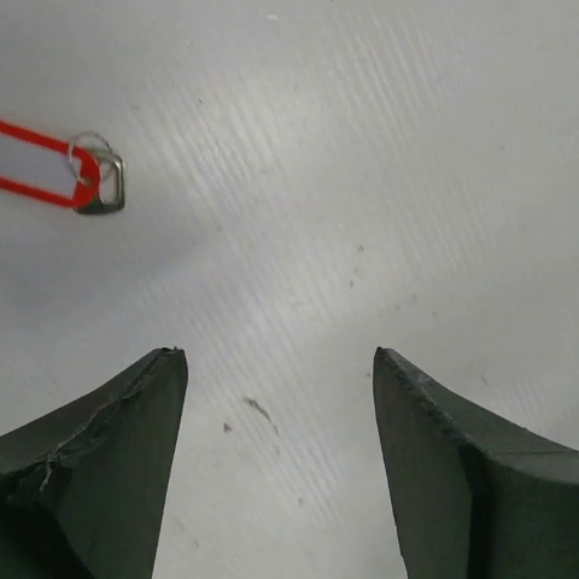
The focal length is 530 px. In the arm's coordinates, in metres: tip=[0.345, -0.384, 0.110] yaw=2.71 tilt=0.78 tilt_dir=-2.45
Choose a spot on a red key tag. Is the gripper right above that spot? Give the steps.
Red key tag: pixel (6, 157)
Going straight down, the gripper lands at: (204, 305)
Offset right in the image ≈ -0.070 m
Offset up in the image ≈ 0.059 m
Image right, in the arm's axes = (cos(yaw), sin(yaw)) = (cos(2.71), sin(2.71)) = (-0.908, 0.418)
Image up, in the arm's axes = (-sin(yaw), cos(yaw)) = (-0.418, -0.908)
Move = offset right × image right + offset up × image up = -0.070 × (-0.908, 0.418) + 0.059 × (-0.418, -0.908) = (0.039, -0.083) m
Goal = tip + move = (0.345, -0.384) + (0.039, -0.083) = (0.384, -0.467) m
Length of the move = √(0.039² + (-0.083)²) = 0.092 m
Lined up (within 0.02 m)? 0.092 ≥ 0.02, so no
